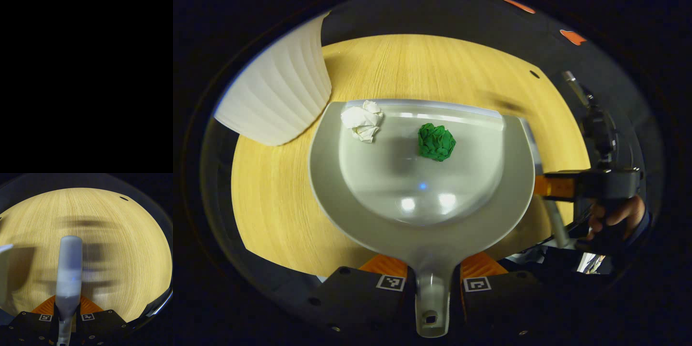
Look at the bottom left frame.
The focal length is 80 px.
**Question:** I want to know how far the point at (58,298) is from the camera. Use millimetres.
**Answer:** 84 millimetres

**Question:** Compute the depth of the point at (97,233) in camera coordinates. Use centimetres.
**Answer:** 15.0 centimetres

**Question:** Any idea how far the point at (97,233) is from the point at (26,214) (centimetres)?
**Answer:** 21.0 centimetres

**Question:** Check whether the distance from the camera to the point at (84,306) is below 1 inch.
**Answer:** no

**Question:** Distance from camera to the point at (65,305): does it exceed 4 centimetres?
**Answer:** yes

